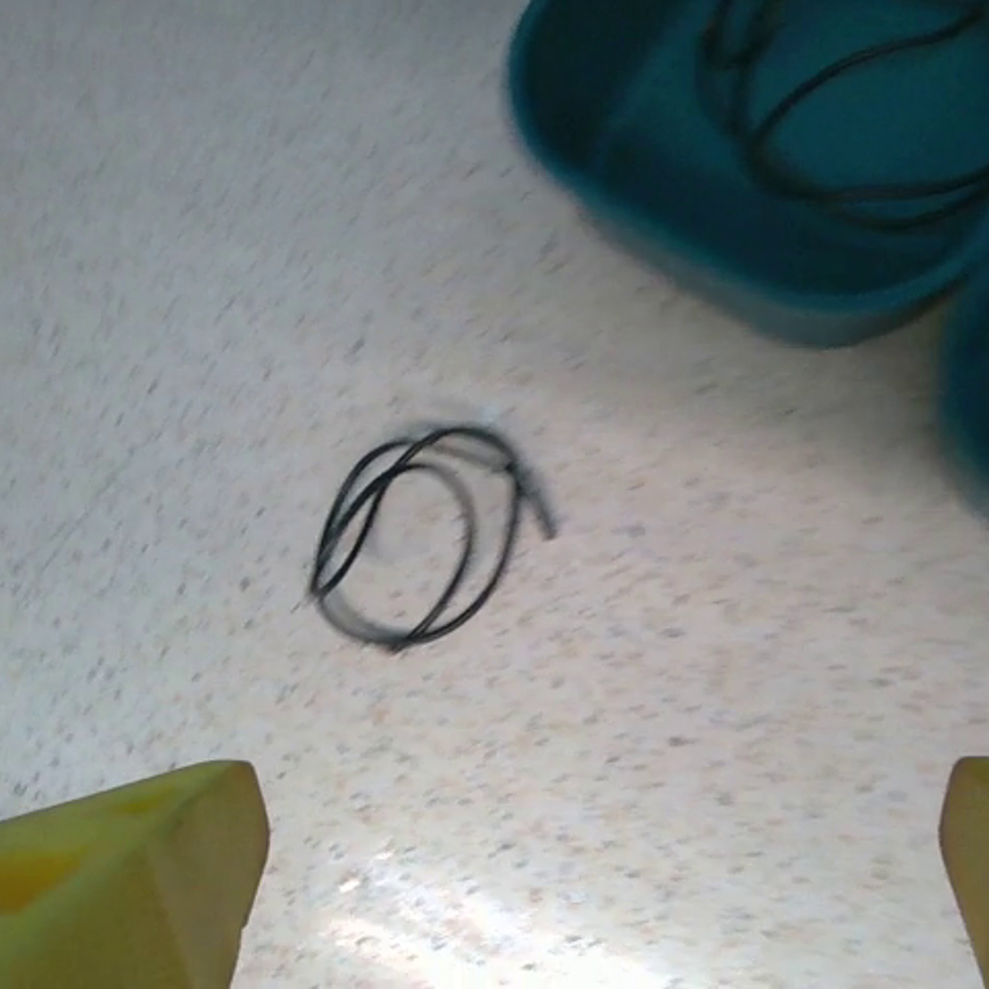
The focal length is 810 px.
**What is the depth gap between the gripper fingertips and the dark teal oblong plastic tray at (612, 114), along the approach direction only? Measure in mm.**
277

